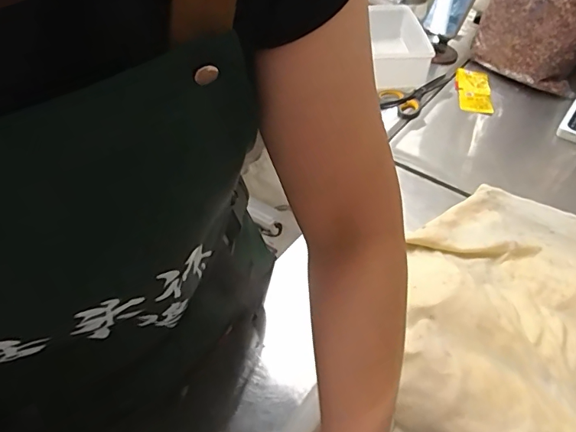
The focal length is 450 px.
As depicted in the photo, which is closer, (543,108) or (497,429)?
(497,429)

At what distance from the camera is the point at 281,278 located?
26.12 inches

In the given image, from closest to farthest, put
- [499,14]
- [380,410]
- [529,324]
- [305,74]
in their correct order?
1. [305,74]
2. [380,410]
3. [529,324]
4. [499,14]

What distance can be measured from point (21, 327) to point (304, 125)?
0.639 feet

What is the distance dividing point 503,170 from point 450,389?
0.672 metres

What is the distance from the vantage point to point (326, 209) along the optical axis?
0.321 meters

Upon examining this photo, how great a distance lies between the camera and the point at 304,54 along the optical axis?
0.271 m

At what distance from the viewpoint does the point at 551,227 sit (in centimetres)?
63.3

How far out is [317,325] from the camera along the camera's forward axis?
346 mm

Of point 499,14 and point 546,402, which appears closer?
point 546,402

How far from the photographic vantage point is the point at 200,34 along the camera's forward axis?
0.219 metres

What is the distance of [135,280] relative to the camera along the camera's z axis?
0.928ft

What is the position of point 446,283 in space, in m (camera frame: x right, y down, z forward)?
(0.201, 0.084, 0.552)

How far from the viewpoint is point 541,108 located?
0.896 m

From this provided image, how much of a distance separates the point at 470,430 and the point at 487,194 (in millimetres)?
362

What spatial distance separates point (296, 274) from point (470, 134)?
2.069ft

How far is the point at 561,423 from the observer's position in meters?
0.426

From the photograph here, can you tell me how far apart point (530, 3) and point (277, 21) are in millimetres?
790

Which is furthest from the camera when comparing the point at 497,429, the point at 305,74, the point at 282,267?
the point at 282,267

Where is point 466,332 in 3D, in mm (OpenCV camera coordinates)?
(208, 135, 506)

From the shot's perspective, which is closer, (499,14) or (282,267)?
(282,267)

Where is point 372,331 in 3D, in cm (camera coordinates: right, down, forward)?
(6.0, 8.1, 31.6)

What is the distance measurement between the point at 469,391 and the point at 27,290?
40.8 cm
